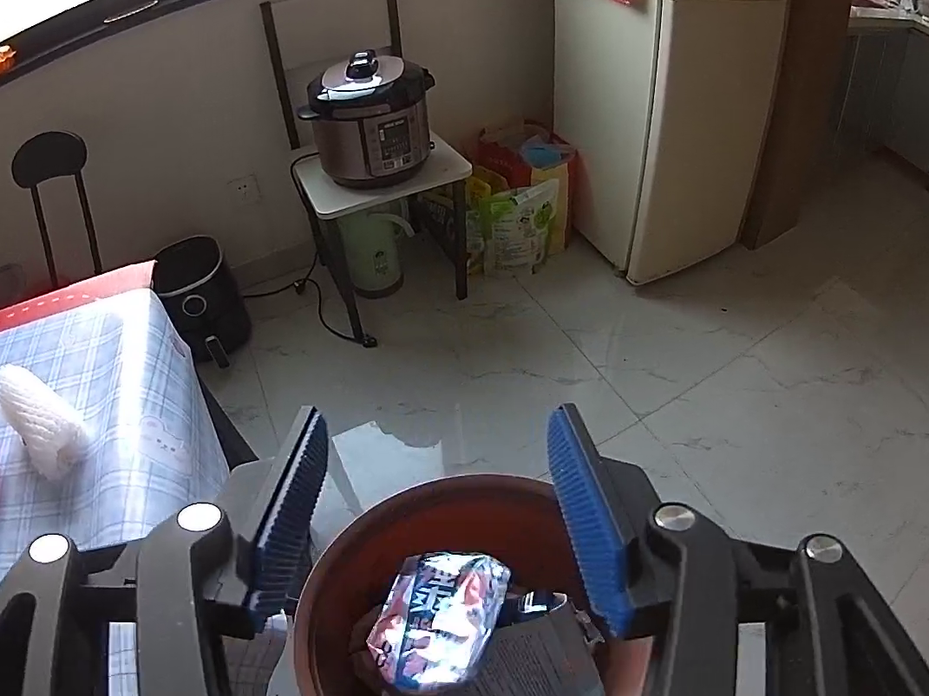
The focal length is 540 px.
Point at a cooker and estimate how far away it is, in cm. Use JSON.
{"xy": [369, 119], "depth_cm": 108.8}
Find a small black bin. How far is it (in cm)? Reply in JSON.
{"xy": [199, 301], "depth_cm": 129.4}
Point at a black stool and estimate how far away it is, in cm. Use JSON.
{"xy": [50, 159], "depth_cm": 98.2}
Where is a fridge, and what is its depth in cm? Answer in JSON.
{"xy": [690, 15], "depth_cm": 97.7}
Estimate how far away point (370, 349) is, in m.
1.434
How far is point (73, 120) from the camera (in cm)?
111.2
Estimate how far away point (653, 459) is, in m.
1.100
